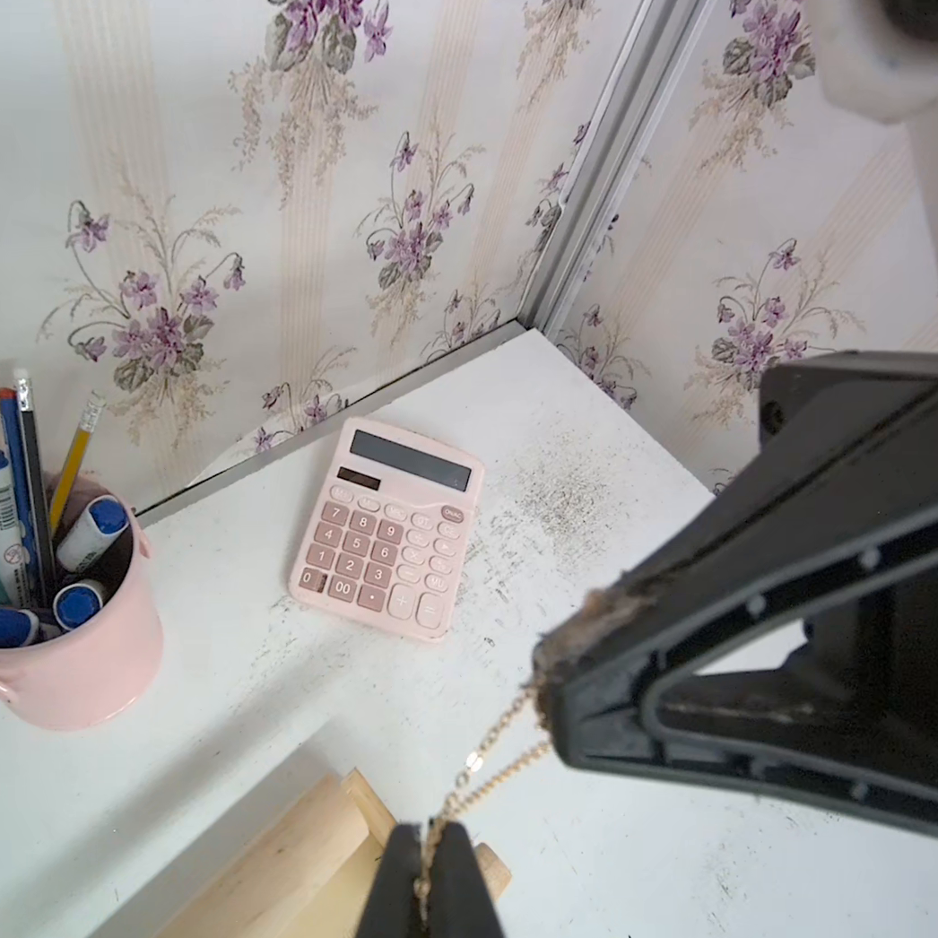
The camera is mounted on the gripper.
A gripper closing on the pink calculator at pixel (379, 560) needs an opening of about 11.8 cm.
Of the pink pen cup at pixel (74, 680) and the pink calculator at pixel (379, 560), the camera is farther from the pink calculator.
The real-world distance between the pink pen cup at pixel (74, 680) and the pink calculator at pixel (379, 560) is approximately 20.4 cm.
